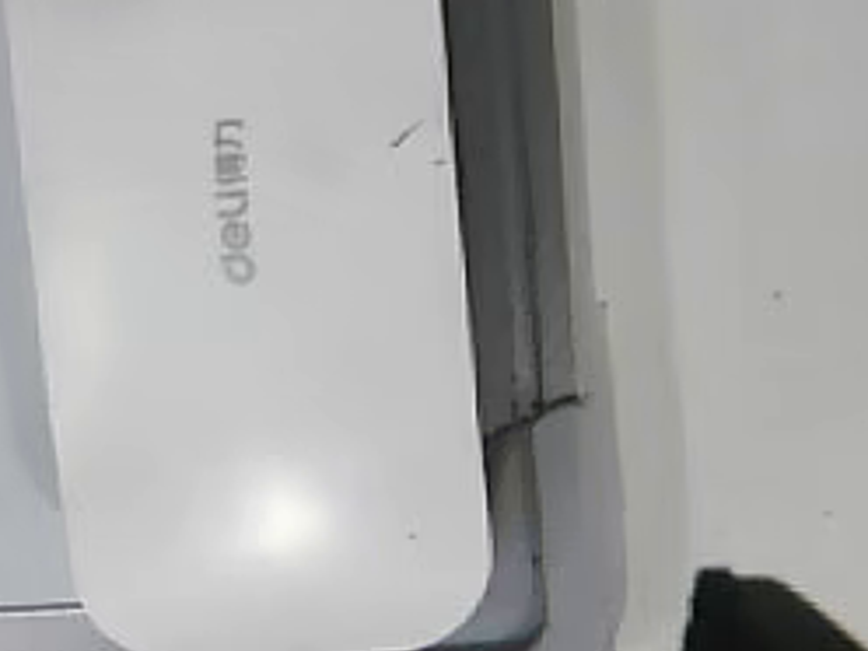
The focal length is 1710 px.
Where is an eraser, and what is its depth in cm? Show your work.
Pixel: (250, 190)
Edges: (17, 184), (450, 145)
Apparent size = sqrt((450 - 17)**2 + (184 - 145)**2) = 435 px
Real size ~ 6.1 cm
Distance = focal length * real size / apparent size = 1710 * 6.1 / 435 = 24.0 cm
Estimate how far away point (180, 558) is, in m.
0.244
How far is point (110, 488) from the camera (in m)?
0.244
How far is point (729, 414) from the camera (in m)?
0.271
